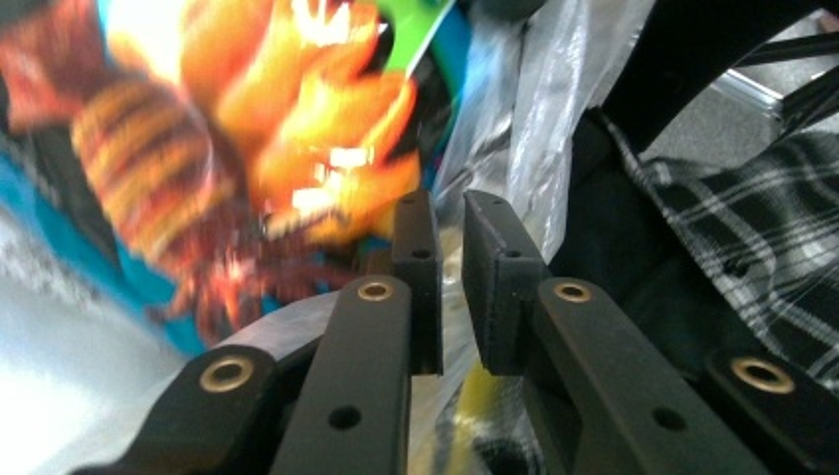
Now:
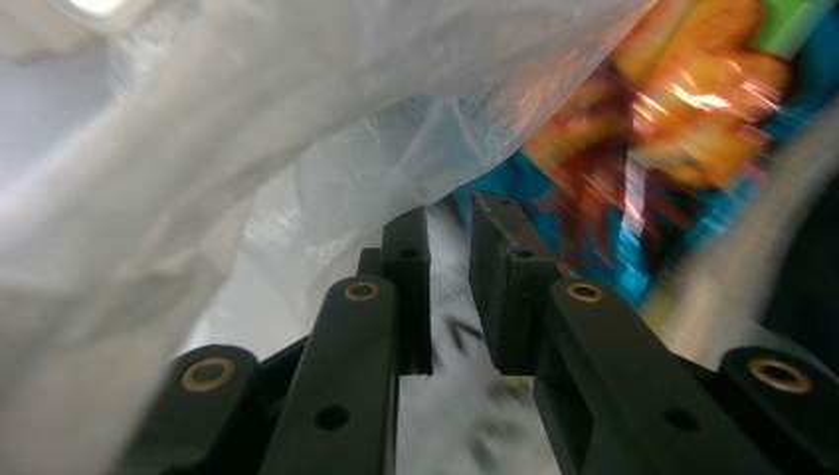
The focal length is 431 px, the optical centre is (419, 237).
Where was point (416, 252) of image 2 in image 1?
on the gripper
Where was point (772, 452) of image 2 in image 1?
on the gripper
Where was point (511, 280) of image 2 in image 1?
on the gripper
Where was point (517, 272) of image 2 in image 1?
on the gripper
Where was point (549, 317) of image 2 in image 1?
on the gripper
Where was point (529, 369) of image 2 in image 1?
on the gripper
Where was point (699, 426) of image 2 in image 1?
on the gripper
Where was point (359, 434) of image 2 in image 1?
on the gripper
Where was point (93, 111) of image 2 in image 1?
out of view
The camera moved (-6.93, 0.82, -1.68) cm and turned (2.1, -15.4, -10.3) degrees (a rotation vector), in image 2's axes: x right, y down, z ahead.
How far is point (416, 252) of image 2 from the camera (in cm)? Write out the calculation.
Same point in image 1: it moves with the camera, so can't triangulate
Depth by eye ≈ 8.8 cm
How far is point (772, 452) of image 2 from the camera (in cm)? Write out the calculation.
Same point in image 1: it moves with the camera, so can't triangulate
Depth by eye ≈ 5.3 cm
